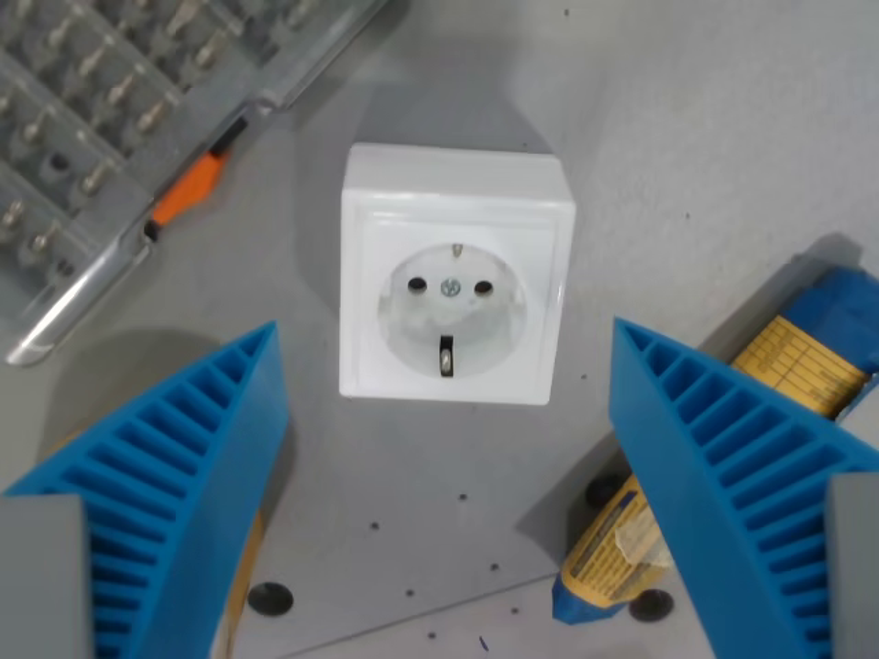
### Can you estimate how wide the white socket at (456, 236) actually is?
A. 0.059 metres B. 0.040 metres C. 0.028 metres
A

